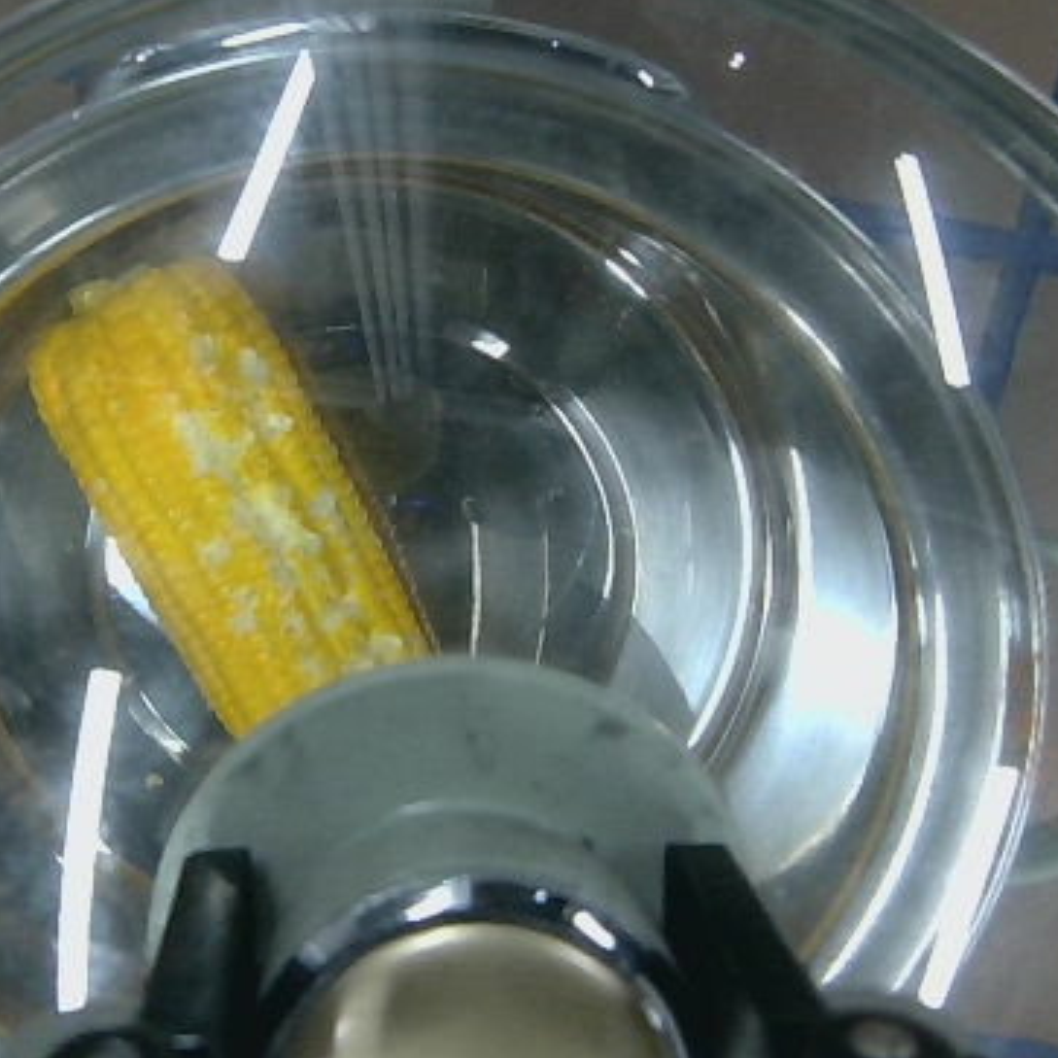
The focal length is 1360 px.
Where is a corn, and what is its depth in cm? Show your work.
Pixel: (185, 424)
Edge pixels: (121, 541), (324, 433)
Size in pixels = sqrt((324 - 121)^2 + (541 - 433)^2) = 230 px
True size ≈ 4.7 cm
Depth = focal length * true size / size in pixels = 1360 * 4.7 / 230 = 27.8 cm
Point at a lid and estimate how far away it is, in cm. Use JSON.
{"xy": [598, 409], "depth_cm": 29.4}
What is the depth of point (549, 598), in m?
0.315
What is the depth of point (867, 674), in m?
0.265
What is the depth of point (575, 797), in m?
0.147
